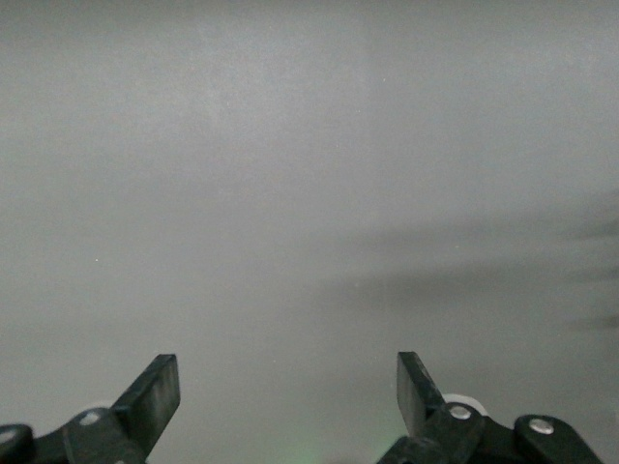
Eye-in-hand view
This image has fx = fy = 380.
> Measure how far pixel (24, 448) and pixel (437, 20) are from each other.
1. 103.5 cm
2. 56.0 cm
2
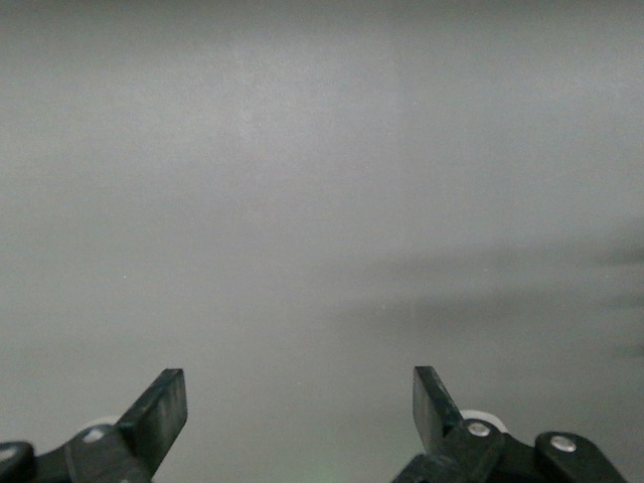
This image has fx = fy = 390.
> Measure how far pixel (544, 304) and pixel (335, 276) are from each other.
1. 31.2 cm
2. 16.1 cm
1
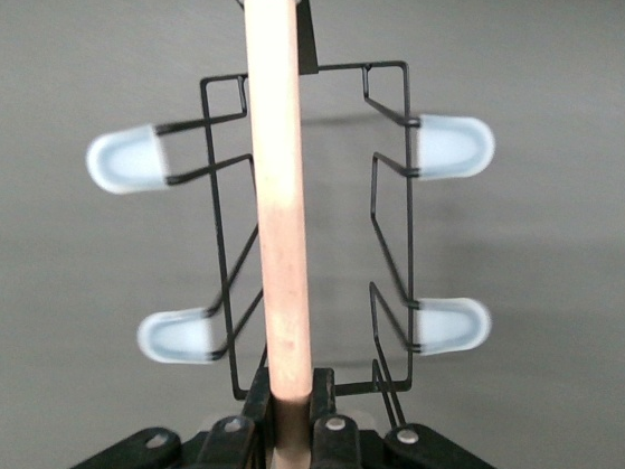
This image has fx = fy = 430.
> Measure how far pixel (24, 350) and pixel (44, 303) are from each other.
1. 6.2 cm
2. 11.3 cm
1
